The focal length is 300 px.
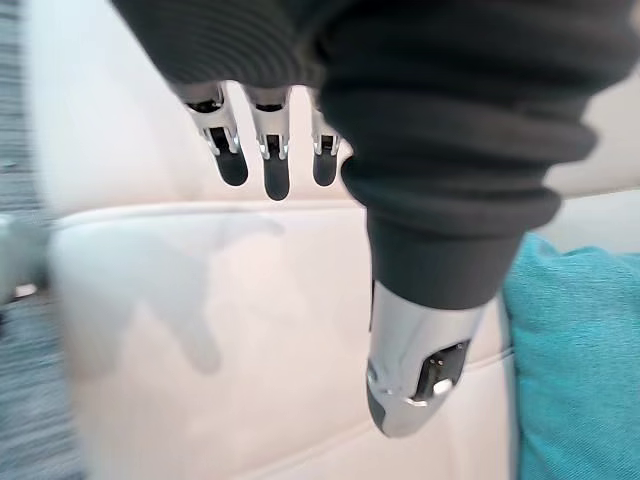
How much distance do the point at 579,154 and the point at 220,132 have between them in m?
0.132

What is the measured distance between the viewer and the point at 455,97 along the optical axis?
5.1 centimetres

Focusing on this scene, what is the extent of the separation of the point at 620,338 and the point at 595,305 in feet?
0.119

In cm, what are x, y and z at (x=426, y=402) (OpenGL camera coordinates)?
(2.6, -4.0, -8.0)

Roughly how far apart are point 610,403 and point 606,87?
0.382m

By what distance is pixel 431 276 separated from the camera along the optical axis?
2.59 inches

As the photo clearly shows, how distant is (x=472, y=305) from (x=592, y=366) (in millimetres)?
353

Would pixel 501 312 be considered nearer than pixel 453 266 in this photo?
No

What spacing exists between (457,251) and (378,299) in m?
0.022

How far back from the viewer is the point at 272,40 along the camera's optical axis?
62mm

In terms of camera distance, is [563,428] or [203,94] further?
[563,428]

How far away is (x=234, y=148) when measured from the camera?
0.502 ft

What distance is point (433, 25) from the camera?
0.151 ft

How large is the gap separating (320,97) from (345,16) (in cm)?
1.5

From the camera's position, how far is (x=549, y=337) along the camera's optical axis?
13.01 inches

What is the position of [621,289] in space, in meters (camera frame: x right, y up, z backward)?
(0.299, -0.041, -0.311)

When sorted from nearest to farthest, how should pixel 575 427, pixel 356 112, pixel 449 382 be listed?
1. pixel 356 112
2. pixel 449 382
3. pixel 575 427

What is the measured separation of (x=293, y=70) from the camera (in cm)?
6.7

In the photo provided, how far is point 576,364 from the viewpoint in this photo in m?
0.316

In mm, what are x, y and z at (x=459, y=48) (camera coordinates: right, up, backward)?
(20, 30, -46)

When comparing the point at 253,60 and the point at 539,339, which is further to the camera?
the point at 539,339

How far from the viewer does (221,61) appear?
0.071 m

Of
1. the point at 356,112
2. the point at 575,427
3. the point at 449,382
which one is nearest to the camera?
the point at 356,112
